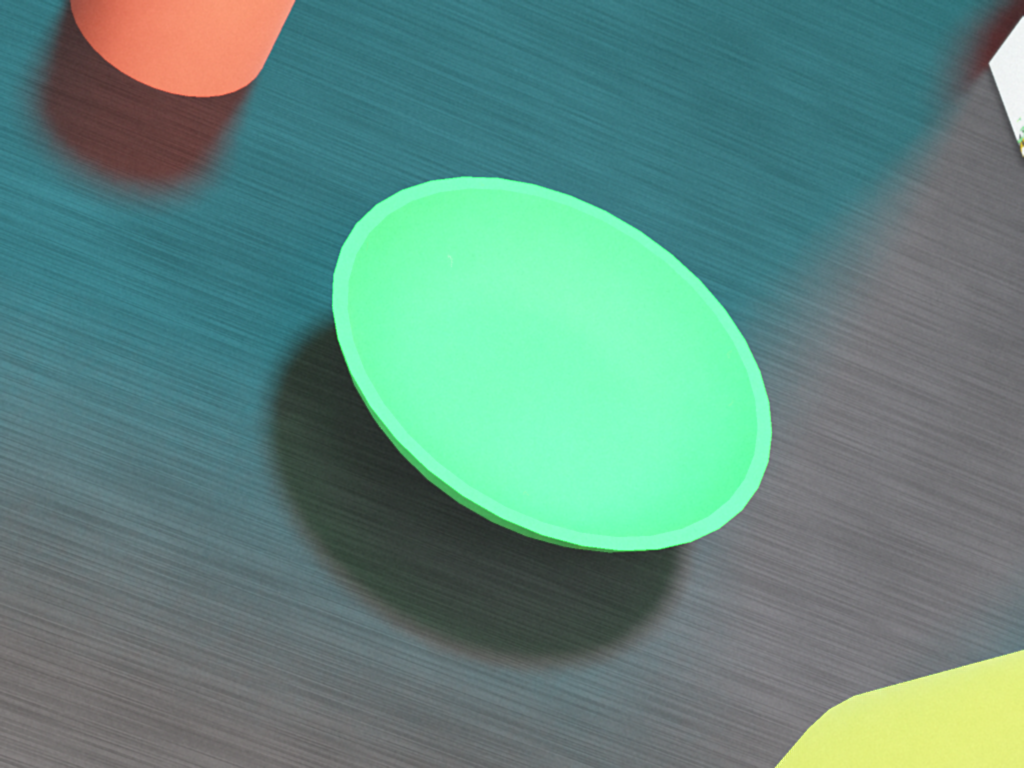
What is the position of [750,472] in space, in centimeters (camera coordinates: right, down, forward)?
(4.6, 1.7, 56.1)

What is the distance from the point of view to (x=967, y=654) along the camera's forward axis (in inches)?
22.88

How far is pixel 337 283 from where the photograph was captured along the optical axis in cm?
54.7

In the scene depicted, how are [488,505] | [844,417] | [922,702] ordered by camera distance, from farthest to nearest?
[844,417] → [488,505] → [922,702]

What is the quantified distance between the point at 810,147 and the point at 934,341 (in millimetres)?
59

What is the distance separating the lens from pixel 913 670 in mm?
572

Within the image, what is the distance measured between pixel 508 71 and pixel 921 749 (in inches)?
12.69

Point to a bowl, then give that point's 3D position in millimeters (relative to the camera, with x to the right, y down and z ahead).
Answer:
[550, 366], at (8, -4, 579)

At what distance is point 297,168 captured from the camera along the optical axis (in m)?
0.592

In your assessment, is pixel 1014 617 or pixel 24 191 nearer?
pixel 24 191

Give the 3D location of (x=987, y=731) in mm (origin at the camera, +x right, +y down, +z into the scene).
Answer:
(56, 41, 338)

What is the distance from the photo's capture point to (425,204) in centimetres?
57.5

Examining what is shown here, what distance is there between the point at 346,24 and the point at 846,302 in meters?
0.126

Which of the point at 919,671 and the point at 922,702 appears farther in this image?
the point at 919,671

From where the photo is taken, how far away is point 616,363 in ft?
1.927

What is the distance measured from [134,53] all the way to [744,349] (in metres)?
0.138

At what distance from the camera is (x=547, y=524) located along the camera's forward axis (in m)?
0.529

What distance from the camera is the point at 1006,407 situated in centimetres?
63.7
